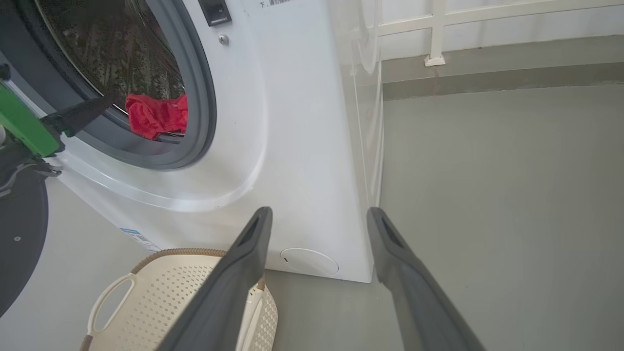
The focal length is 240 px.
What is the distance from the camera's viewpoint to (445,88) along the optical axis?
0.810 meters

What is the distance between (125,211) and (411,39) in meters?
0.976

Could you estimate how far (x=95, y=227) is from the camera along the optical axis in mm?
755

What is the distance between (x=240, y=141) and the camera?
0.874ft

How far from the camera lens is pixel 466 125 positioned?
0.688 meters

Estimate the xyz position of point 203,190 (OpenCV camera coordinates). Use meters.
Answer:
(-0.161, 0.026, 0.357)

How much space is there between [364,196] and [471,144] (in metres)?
0.512

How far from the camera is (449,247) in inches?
17.29

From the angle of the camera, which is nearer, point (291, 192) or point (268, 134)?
point (268, 134)

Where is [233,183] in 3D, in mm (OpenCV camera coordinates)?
(-104, 14, 323)

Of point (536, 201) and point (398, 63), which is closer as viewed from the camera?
point (536, 201)

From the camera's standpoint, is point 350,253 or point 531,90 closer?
point 350,253

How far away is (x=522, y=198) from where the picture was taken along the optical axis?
474mm

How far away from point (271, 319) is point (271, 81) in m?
0.348

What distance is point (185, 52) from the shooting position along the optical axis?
0.206m

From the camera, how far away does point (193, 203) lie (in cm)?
38.0

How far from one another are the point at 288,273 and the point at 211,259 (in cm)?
14.9

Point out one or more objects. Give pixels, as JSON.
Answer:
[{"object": "washing machine door", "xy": [19, 234]}]
